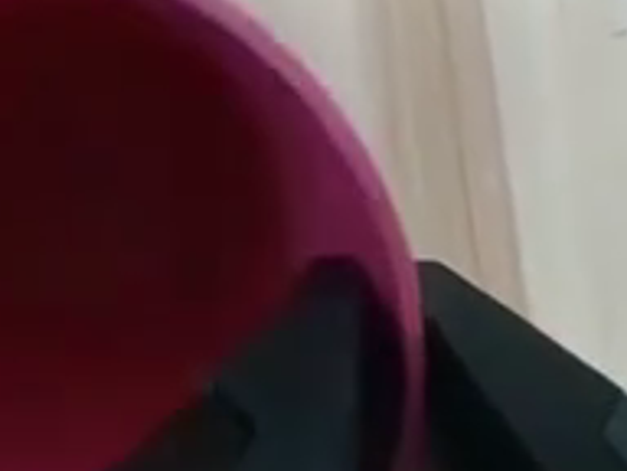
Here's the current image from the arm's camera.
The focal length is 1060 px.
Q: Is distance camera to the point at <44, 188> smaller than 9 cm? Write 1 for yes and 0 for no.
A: 0
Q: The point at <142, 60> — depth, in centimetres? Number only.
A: 14
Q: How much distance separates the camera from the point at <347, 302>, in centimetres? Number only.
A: 9
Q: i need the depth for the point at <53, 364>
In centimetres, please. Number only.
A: 15
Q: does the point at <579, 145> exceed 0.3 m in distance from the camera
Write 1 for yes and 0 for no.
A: 0
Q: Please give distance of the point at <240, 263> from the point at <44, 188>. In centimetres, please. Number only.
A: 3
